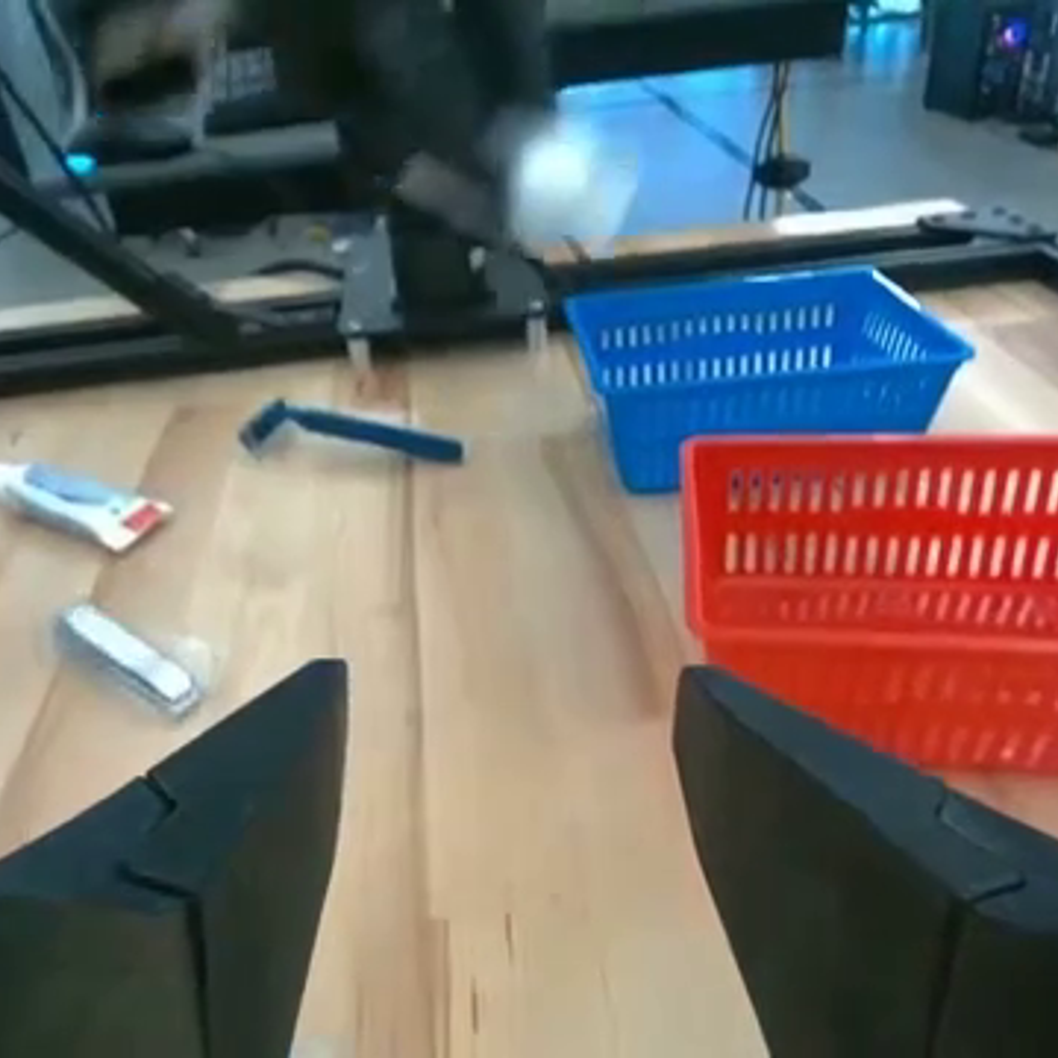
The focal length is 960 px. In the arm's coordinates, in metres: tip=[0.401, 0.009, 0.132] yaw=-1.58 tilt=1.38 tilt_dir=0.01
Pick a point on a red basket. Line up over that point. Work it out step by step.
Red basket: pixel (994, 598)
Going straight down, the gripper lands: below the picture
Error right in the picture ≈ 0.169 m
Error up in the picture ≈ 0.190 m
Picture right, in the arm's axes = (cos(yaw), sin(yaw)) = (cos(-1.58), sin(-1.58)) = (-0.009, -1.000)
Picture up, in the arm's axes = (-sin(yaw), cos(yaw)) = (1.000, -0.009)
Move = error right · picture right + error up · picture up = 0.169 · (-0.009, -1.000) + 0.190 · (1.000, -0.009) = (0.188, -0.171) m
Target = tip + move = (0.401, 0.009) + (0.188, -0.171) = (0.589, -0.162) m
Length of the move = √(0.188² + (-0.171)²) = 0.254 m
Already lined up (within 0.02 m)? 0.254 ≥ 0.02, so no
